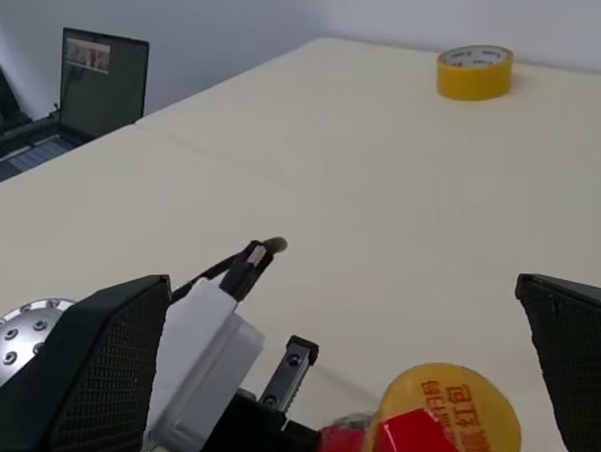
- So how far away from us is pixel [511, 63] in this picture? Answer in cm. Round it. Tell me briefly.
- About 62 centimeters from the camera.
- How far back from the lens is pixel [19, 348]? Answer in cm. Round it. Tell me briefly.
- 19 centimeters from the camera.
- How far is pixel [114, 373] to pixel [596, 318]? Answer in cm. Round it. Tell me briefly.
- Around 7 centimeters, point to point.
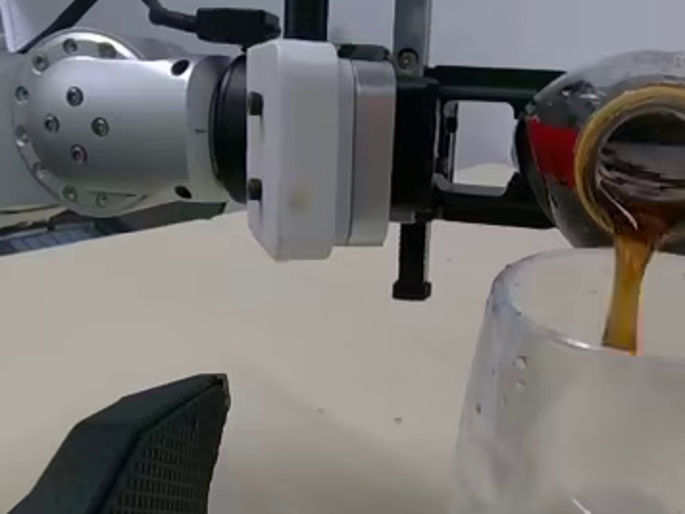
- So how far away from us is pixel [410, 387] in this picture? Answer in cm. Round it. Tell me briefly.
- About 45 centimeters from the camera.
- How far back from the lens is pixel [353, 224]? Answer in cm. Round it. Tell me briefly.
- 21 centimeters from the camera.
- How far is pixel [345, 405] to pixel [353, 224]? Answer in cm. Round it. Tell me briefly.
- Around 23 centimeters, point to point.
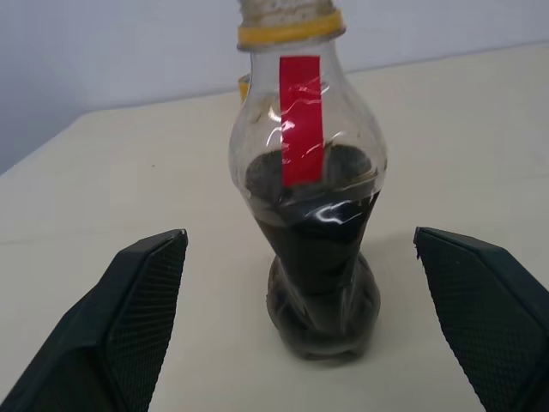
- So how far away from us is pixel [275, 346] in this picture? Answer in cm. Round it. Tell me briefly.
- About 18 centimeters from the camera.
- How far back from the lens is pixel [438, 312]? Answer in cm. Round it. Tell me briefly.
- 9 centimeters from the camera.
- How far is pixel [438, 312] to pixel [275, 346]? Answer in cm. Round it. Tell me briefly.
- Around 11 centimeters, point to point.
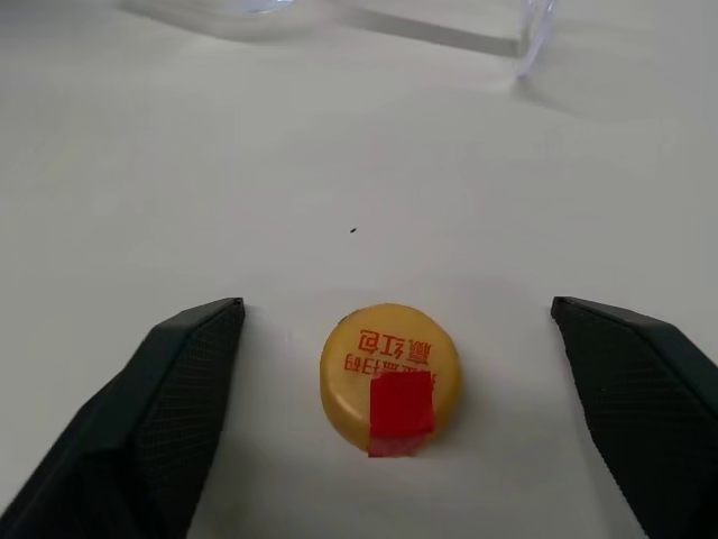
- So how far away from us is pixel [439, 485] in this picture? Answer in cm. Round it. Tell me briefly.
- About 9 centimeters from the camera.
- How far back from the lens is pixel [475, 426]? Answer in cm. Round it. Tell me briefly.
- 9 centimeters from the camera.
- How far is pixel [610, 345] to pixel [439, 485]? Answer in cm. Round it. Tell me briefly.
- Around 4 centimeters, point to point.
